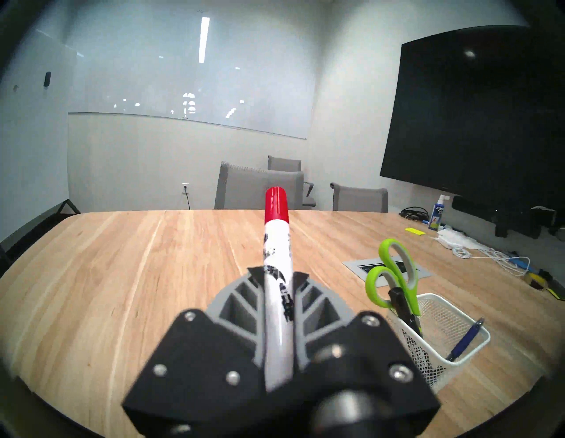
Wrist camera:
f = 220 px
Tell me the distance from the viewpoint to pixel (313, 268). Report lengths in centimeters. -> 51.2 cm
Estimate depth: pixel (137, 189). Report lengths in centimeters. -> 222.2 cm
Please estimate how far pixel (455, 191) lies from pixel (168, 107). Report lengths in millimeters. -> 2561 mm
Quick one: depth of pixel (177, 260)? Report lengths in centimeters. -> 45.9 cm
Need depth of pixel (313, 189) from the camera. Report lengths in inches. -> 102.1 in
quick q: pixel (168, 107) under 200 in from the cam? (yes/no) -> yes
